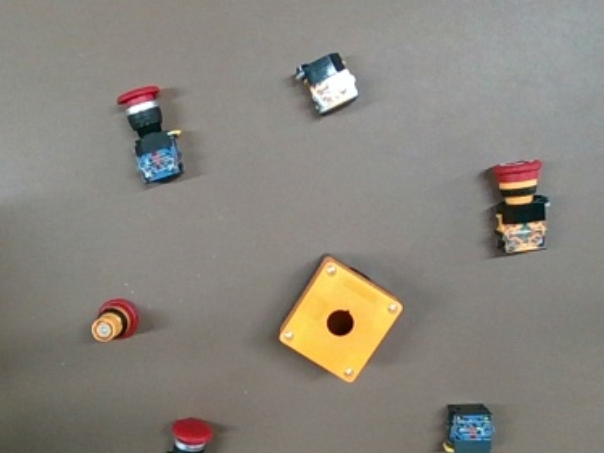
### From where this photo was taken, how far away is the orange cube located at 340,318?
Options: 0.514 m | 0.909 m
0.514 m

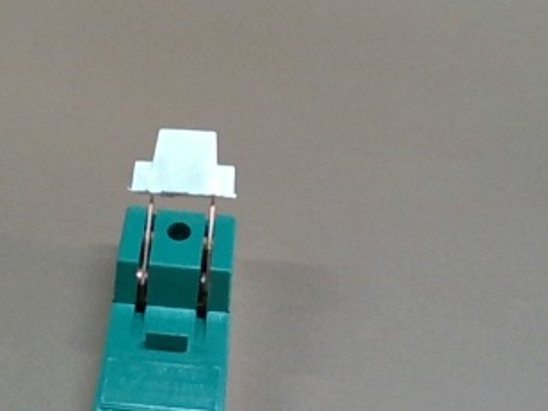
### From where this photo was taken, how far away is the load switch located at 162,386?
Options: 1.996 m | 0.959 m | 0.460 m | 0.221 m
0.221 m

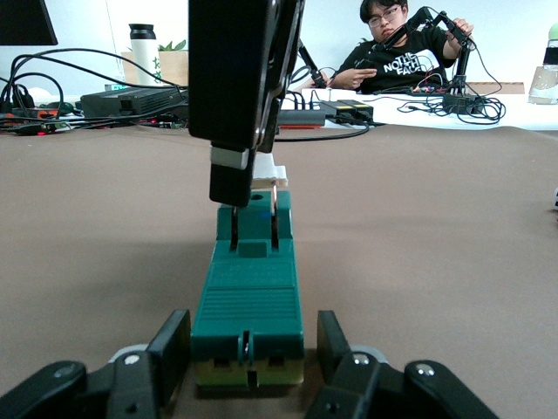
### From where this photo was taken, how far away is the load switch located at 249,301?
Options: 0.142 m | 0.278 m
0.142 m

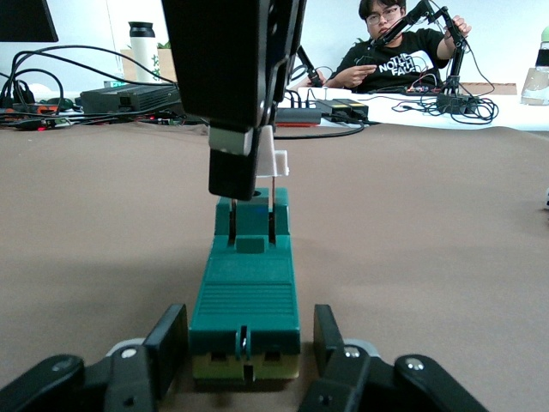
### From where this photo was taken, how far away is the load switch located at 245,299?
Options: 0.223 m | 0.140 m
0.140 m

